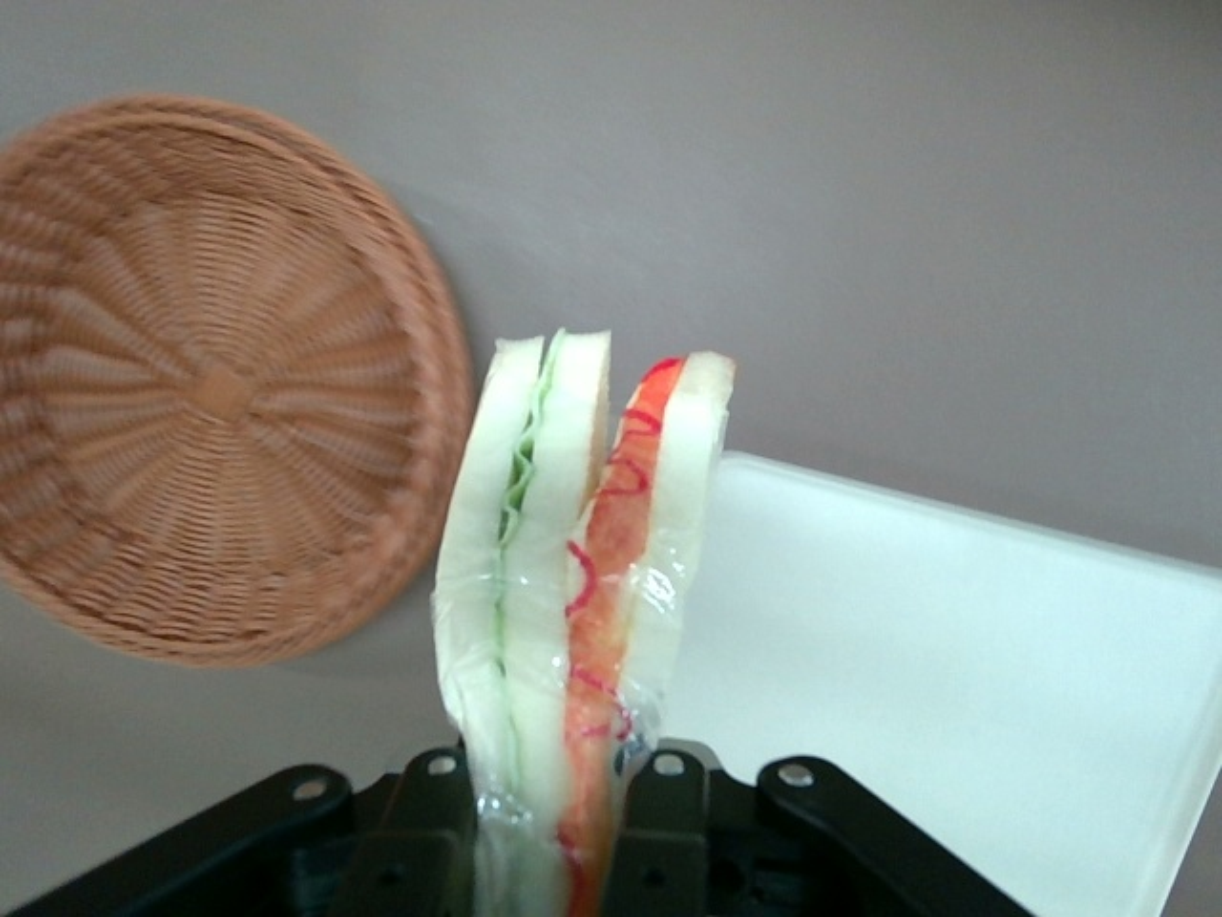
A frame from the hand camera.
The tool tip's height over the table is 11 inches.
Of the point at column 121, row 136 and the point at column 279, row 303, the point at column 121, row 136 is higher.
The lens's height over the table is 17 inches.
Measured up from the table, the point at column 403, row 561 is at 2 inches.
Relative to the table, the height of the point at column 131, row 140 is 2 inches.
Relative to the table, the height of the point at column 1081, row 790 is 0 inches.
